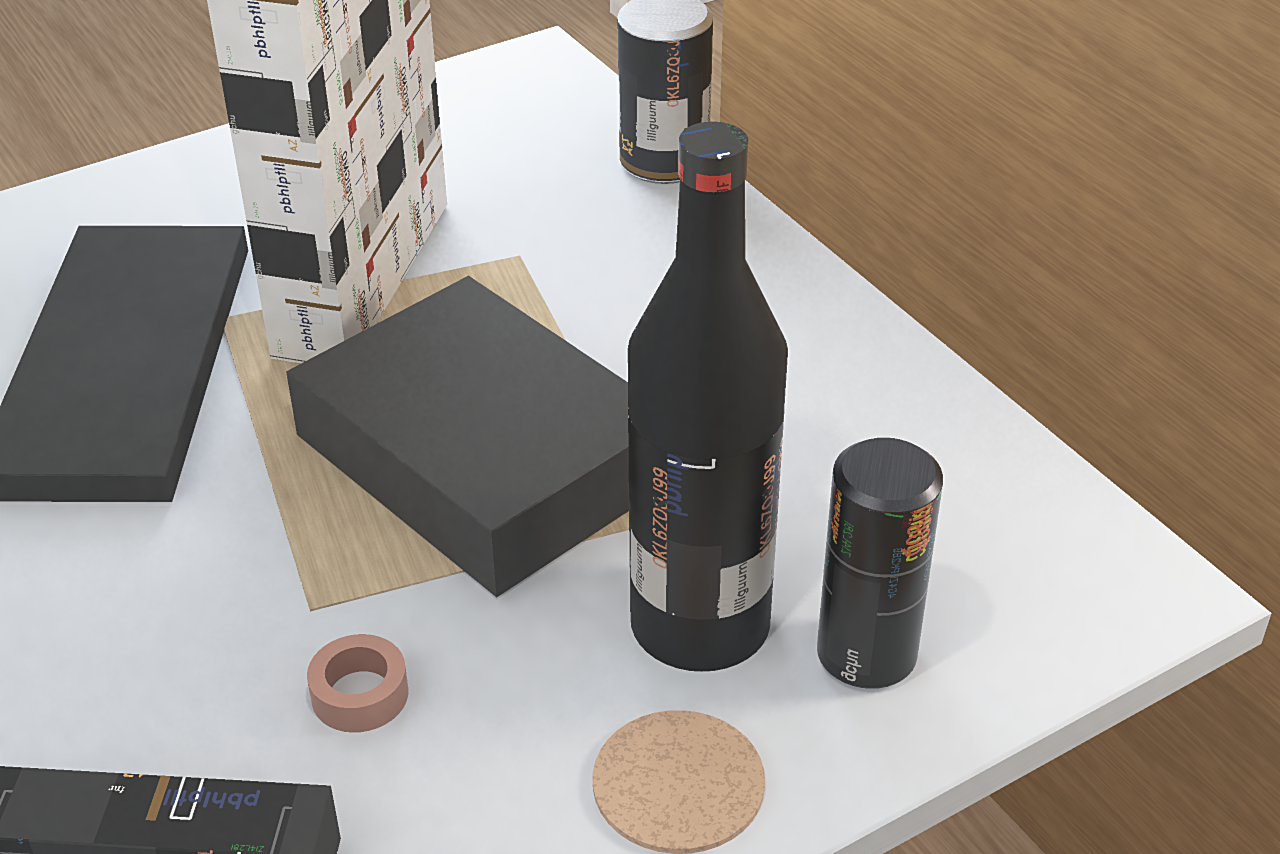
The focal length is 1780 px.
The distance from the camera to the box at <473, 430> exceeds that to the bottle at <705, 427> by 18 centimetres.
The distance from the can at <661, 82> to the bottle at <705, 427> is 47 centimetres.
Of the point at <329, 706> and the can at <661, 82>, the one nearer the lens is the point at <329, 706>.
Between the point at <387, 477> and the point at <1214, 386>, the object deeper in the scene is the point at <1214, 386>.
